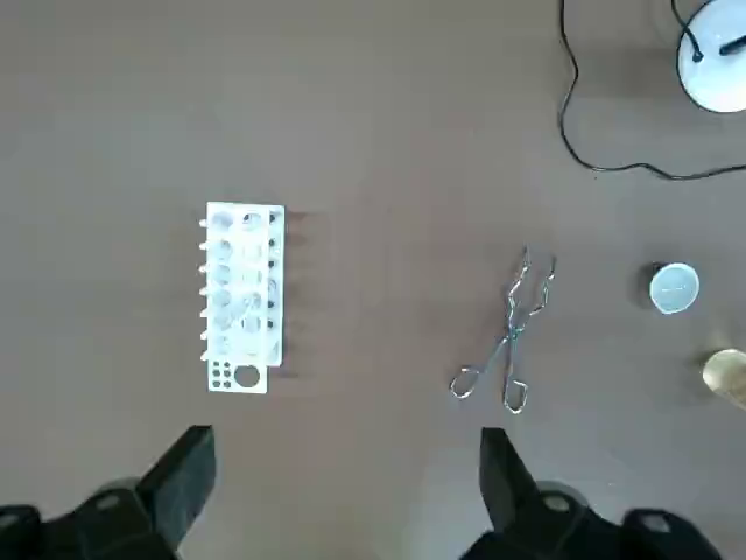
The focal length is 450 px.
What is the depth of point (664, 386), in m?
0.647
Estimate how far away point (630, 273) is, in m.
0.614
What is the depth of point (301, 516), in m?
0.684
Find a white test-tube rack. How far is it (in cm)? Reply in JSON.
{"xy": [243, 298], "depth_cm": 52.0}
